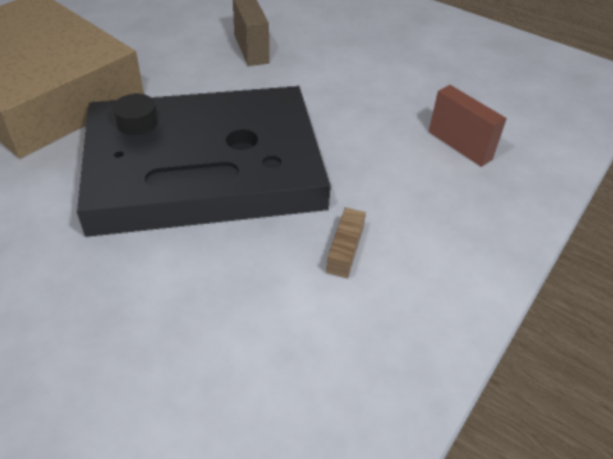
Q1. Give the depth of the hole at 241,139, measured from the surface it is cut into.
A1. Roughly 1.6 cm

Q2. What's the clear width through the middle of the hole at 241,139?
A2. Roughly 2.9 cm

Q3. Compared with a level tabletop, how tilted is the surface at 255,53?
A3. Roughly 90 degrees

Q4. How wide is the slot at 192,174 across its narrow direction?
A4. Roughly 2.4 cm

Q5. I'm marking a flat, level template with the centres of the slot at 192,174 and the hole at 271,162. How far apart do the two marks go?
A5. Roughly 6.8 cm

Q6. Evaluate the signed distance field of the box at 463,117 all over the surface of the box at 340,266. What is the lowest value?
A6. Roughly 14.0 cm

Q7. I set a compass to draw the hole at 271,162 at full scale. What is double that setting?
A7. Roughly 1.7 cm

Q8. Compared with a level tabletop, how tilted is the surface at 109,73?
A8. Roughly 89 degrees

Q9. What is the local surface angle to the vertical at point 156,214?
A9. Roughly 0 degrees

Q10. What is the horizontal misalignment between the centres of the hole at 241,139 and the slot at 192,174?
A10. Roughly 6.0 cm

